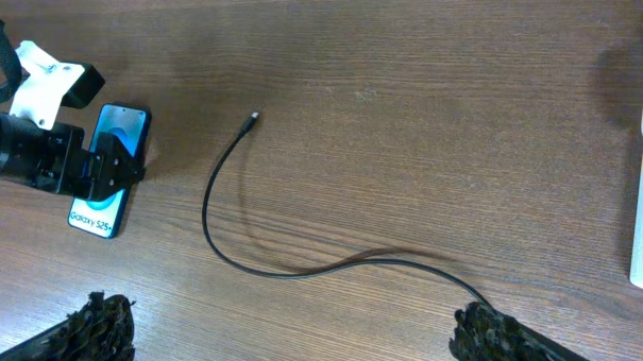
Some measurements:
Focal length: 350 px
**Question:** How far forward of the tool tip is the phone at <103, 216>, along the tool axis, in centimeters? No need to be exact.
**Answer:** The remaining forward travel before the fingers are even with the phone at <103, 216> is 28 cm.

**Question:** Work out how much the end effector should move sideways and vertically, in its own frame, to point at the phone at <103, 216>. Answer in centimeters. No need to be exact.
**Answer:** Aligning the claw with the phone at <103, 216> in gripper coordinates takes 23 cm left and 12 cm down.

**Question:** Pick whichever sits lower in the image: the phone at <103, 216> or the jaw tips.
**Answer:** The jaw tips are lower in the image.

